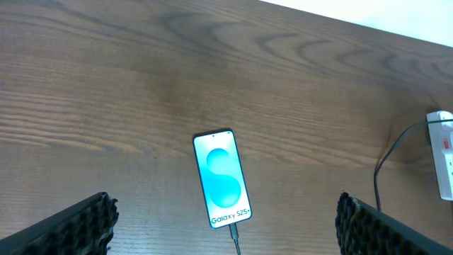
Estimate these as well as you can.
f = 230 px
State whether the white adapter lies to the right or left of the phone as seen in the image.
right
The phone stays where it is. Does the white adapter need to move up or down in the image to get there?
down
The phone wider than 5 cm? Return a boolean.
true
